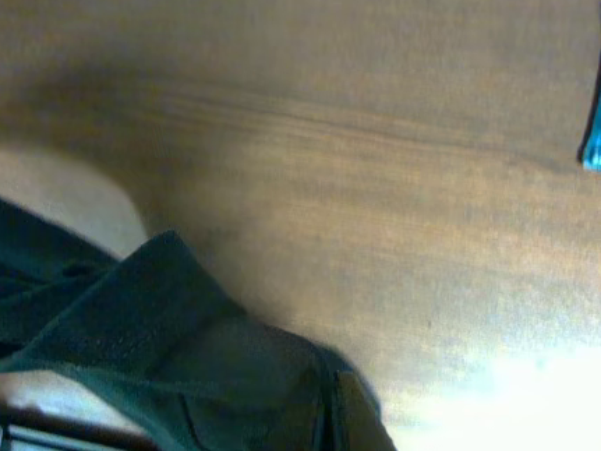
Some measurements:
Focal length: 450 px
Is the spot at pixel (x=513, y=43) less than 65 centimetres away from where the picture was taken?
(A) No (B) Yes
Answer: (B)
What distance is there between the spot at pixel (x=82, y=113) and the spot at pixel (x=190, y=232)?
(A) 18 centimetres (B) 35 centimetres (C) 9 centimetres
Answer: (A)
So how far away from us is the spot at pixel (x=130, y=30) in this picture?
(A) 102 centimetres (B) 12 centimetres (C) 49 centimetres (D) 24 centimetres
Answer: (C)
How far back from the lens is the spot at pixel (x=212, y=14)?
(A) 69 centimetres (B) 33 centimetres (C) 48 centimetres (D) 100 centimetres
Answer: (C)
